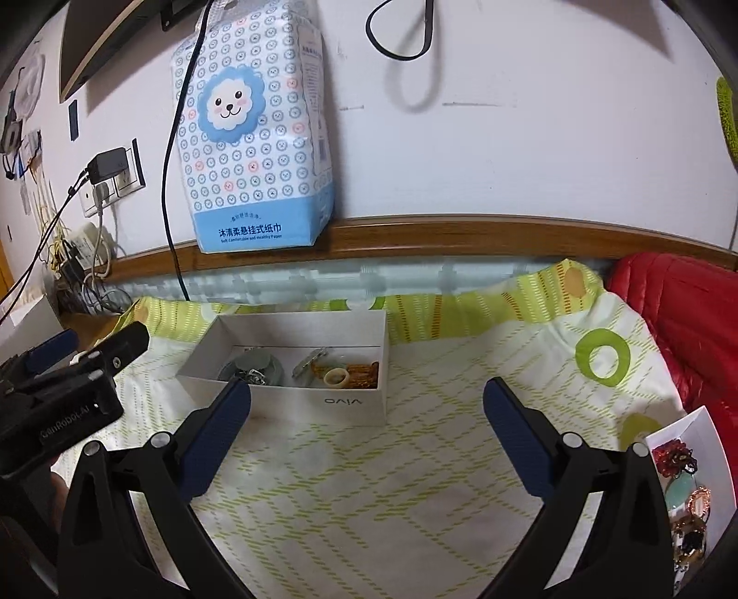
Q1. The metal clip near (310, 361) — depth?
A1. 25.2 centimetres from the camera.

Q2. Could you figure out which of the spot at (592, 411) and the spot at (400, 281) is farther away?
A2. The more distant is the spot at (400, 281).

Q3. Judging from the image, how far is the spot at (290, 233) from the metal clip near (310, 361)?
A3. Straight line: 12.3 centimetres.

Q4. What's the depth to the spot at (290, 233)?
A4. About 26.1 centimetres from the camera.

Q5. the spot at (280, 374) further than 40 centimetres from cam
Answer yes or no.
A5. no

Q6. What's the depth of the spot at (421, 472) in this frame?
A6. It's 16.7 centimetres away.

